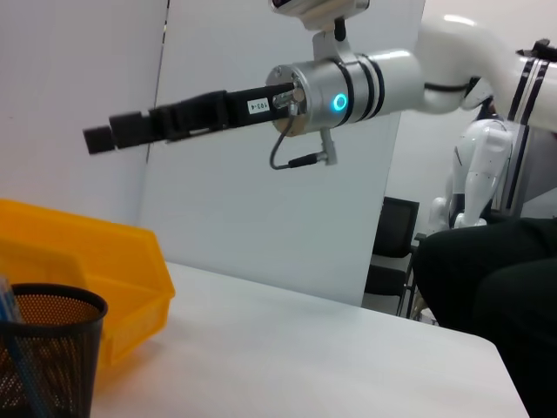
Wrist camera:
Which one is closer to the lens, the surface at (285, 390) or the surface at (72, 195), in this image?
It looks like the surface at (285, 390) is nearer.
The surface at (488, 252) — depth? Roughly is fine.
122 centimetres.
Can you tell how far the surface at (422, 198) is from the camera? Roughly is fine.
Approximately 285 centimetres.
